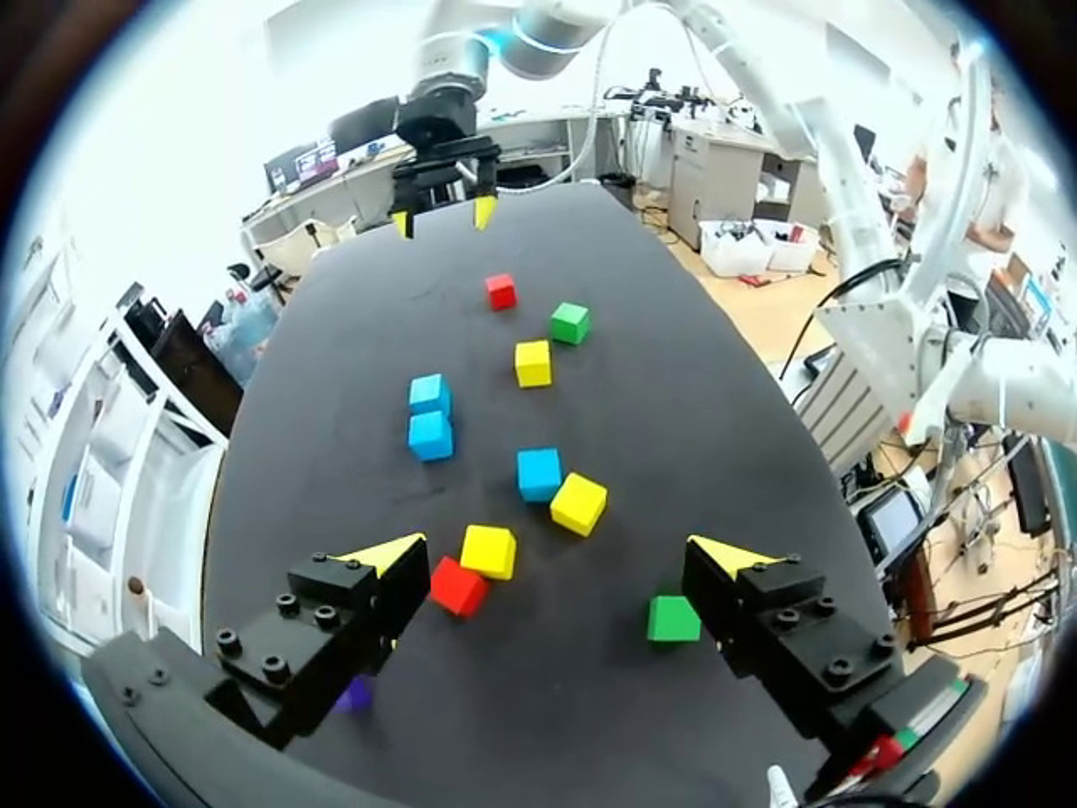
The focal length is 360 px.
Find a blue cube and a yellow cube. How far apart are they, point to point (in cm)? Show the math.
Blue cube: pixel (541, 478), depth ≈ 25.3 cm
Yellow cube: pixel (578, 505), depth ≈ 23.8 cm
Difference in the image plane ≈ 3.1 cm
Depth difference = 25.3 - 23.8 = 1.5 cm
Total distance = sqrt(difference in the image plane^2 + depth difference^2) = sqrt(3.1^2 + 1.5^2) = 3.4 cm
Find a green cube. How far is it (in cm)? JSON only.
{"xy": [675, 621], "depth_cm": 18.5}
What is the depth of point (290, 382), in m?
0.386
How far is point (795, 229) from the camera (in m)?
1.576
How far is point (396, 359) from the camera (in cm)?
38.6
